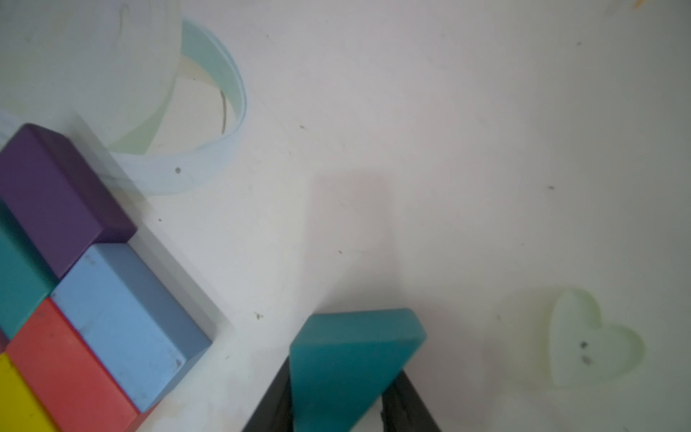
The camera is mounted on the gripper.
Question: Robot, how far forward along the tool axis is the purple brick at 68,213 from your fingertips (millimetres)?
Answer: It's 28 mm.

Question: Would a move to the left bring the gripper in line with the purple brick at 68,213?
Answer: yes

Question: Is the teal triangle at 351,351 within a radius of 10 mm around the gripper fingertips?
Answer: no

